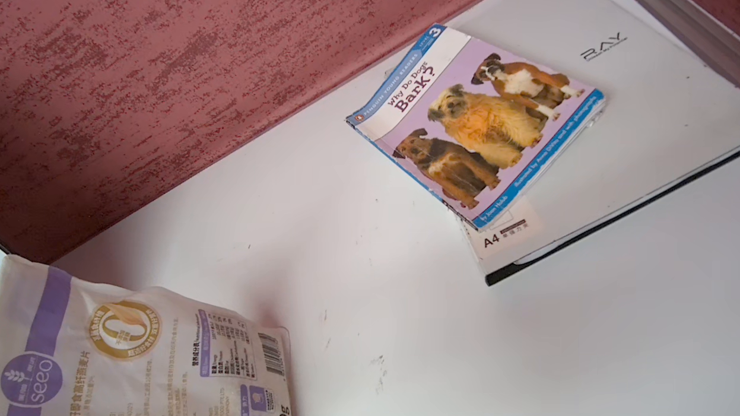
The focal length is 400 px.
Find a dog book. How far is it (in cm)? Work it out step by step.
Location: (473, 116)
Endpoints: (417, 181), (521, 58)
Size in pixels = √((521 − 417)² + (181 − 58)²) = 161 px
Real size ≈ 15.1 cm
Distance from the camera = focal length × real size ÷ size in pixels = 400 × 15.1 ÷ 161 = 37.5 cm
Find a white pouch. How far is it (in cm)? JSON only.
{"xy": [117, 381], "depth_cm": 25.9}
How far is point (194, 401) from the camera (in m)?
0.28
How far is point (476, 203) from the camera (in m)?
0.34
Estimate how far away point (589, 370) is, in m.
0.28
